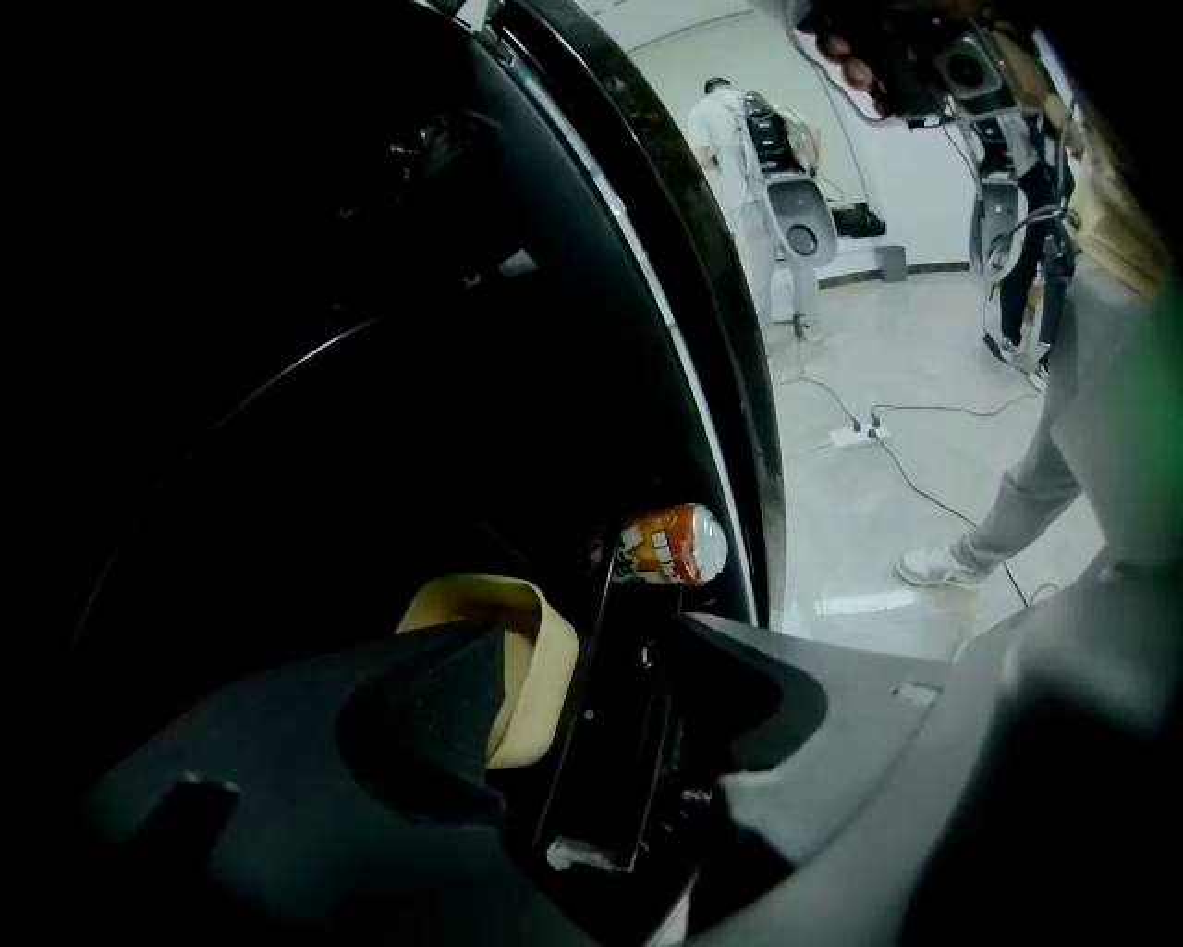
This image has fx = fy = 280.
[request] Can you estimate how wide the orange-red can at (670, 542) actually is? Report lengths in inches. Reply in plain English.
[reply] The breadth of the orange-red can at (670, 542) is about 2.2in.
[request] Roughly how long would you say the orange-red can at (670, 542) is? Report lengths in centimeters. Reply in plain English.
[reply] Judging from the image, the orange-red can at (670, 542) is about 8.1cm long.
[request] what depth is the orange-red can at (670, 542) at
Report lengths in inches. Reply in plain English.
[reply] Measured from the camera, the orange-red can at (670, 542) is 7.6in away.
